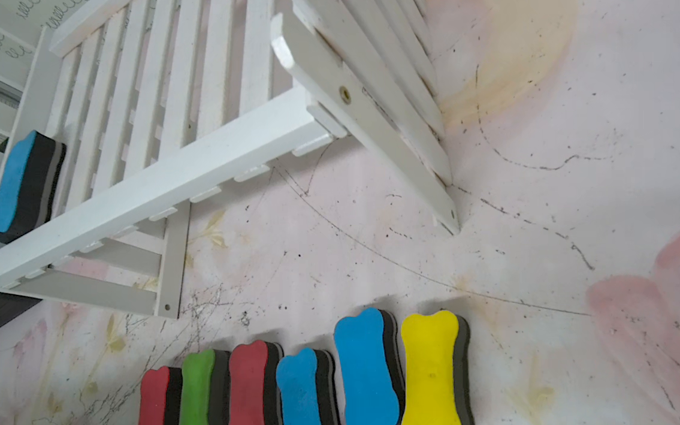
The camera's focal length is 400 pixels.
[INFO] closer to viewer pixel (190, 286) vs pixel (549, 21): pixel (549, 21)
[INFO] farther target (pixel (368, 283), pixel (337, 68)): pixel (368, 283)
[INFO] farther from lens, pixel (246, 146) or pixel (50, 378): pixel (50, 378)
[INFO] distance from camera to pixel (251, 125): 18.1 centimetres
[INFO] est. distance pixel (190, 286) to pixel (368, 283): 20.5 centimetres
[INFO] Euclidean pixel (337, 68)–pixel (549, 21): 20.1 centimetres
